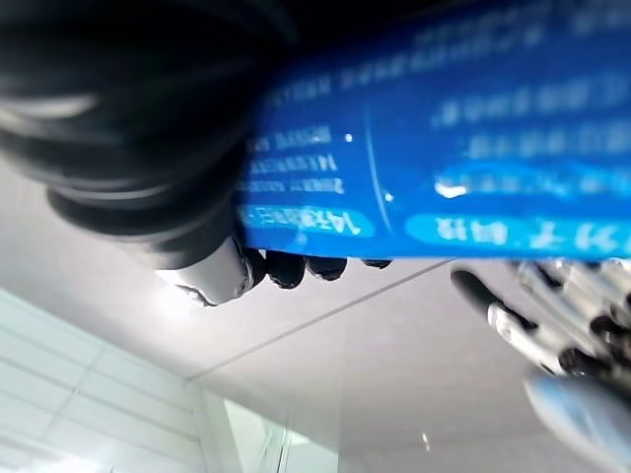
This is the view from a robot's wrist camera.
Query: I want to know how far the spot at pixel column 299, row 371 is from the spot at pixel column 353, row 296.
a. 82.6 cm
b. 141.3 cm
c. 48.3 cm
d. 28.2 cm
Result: c
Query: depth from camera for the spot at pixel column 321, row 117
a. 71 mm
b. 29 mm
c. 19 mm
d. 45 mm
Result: a
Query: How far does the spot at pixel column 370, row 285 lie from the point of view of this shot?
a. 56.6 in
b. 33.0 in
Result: b
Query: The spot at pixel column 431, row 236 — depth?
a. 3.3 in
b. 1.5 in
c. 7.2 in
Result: a
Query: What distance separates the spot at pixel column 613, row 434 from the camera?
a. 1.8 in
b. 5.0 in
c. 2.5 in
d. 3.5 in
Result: b
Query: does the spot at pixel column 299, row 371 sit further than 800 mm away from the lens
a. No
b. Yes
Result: b
